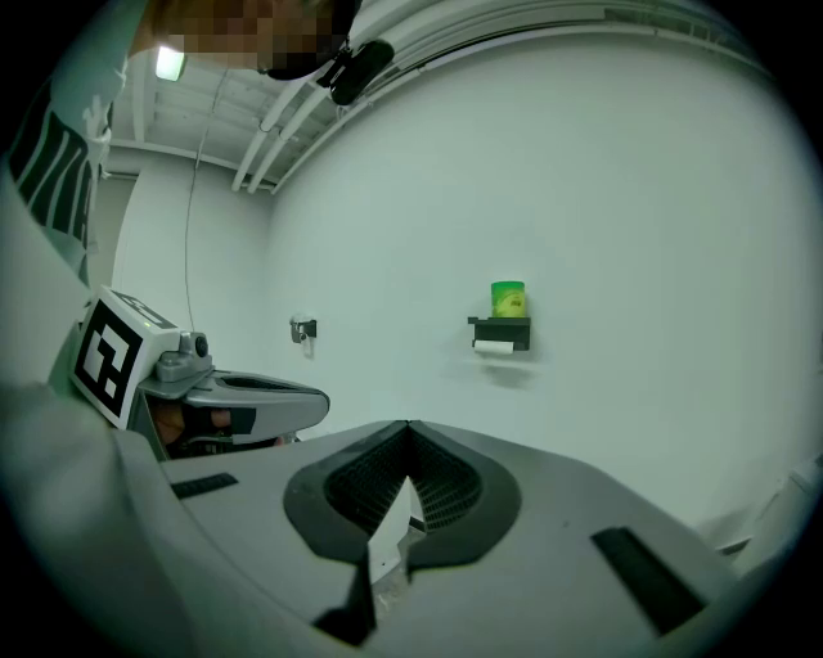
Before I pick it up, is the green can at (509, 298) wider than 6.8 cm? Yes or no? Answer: Yes
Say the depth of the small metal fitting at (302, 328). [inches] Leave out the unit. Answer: 45.1
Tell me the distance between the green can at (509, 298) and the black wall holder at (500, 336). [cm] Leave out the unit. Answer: 10.9
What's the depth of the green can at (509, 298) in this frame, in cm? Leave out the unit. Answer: 46.5
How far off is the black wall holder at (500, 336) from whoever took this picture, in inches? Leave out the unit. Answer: 20.1
